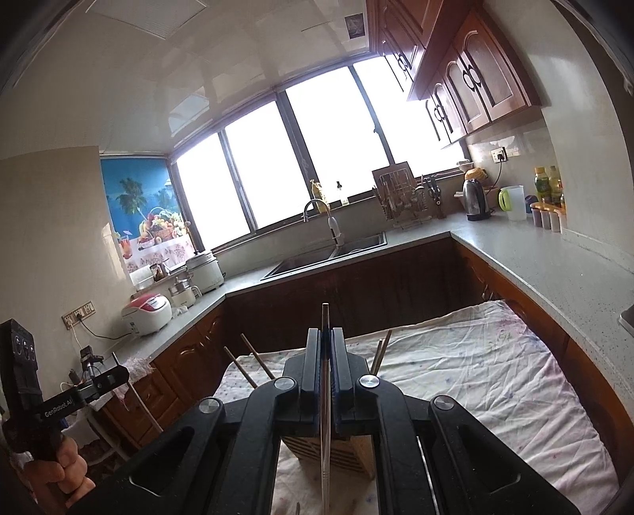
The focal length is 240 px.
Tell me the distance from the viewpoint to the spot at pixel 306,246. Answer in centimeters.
191.5 centimeters.
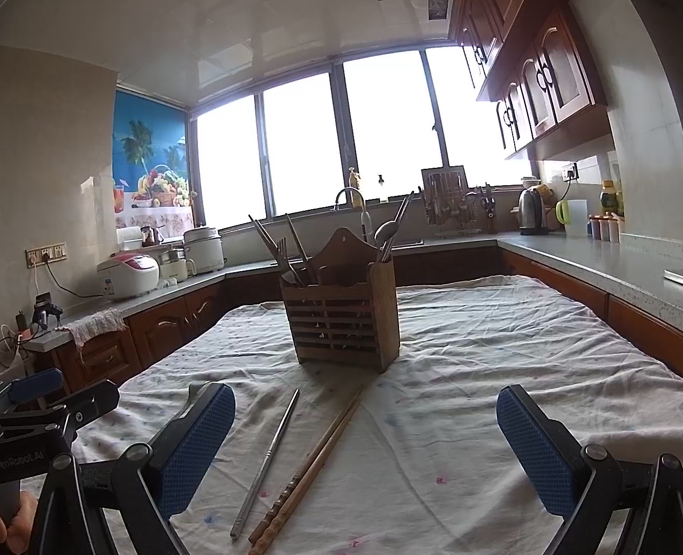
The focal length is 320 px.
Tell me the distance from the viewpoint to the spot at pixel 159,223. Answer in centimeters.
203.6 centimeters.
